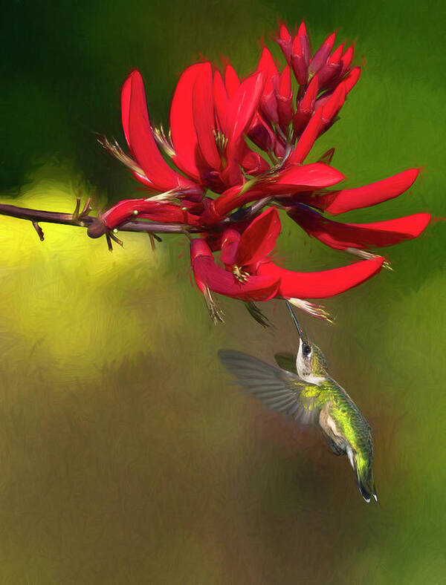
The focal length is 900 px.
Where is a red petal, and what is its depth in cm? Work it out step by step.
Location: (359, 230)
Edges: (289, 215), (420, 233)
Size in pixels = √((420 − 289)² + (233 − 215)²) = 132 px
True size ≈ 4.5 cm
Distance = focal length × true size / size in pixels = 900 × 4.5 / 132 = 30.7 cm
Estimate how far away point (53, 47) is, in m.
0.435
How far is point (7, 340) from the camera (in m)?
0.459
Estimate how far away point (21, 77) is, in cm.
43.3
